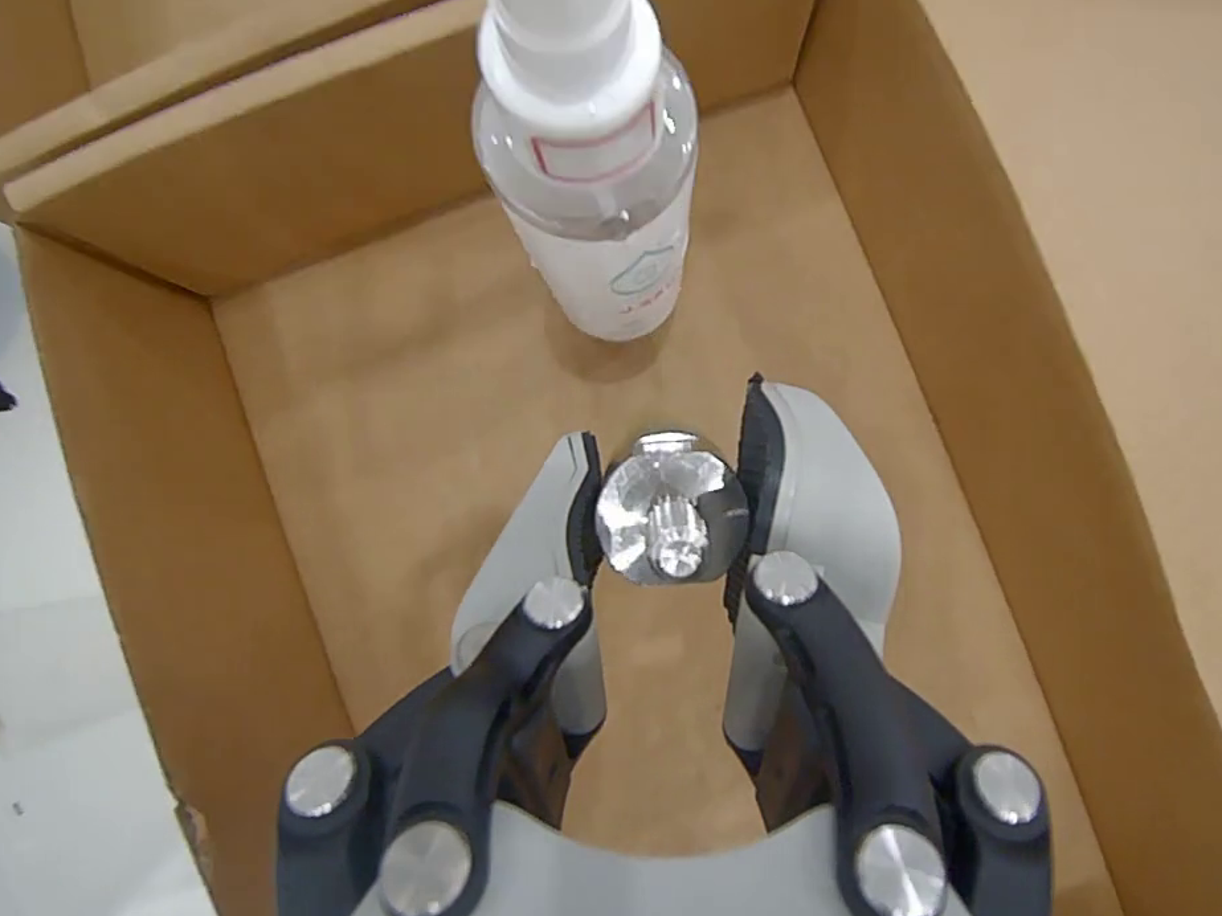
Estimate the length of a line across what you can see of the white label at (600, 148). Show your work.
Physical size ≈ 1.9 cm
Edges: (539, 167), (657, 131)
Size in the image = sqrt((657 - 539)^2 + (167 - 131)^2) = 123 px
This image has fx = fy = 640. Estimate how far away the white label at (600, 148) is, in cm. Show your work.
Depth = focal length * physical size / size in the image = 640 * 1.9 / 123 = 9.9 cm
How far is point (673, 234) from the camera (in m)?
0.131
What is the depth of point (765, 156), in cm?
20.9
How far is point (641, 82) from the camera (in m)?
0.089
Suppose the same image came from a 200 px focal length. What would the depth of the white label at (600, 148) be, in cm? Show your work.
Depth = focal length * physical size / size in the image = 200 * 1.9 / 123 = 3.1 cm
